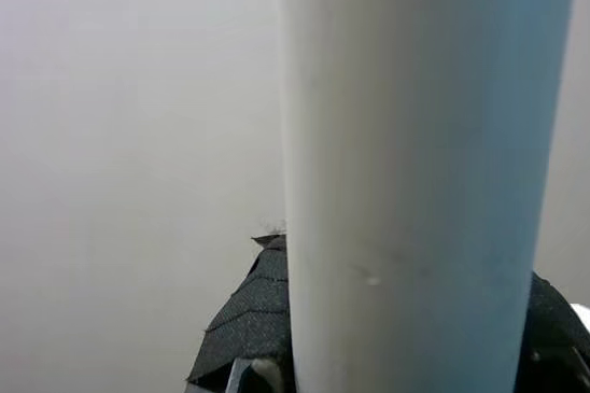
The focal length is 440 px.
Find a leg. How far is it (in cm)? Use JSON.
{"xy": [424, 190], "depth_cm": 5.7}
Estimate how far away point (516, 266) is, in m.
0.063
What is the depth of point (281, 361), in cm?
6.2
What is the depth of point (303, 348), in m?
0.062
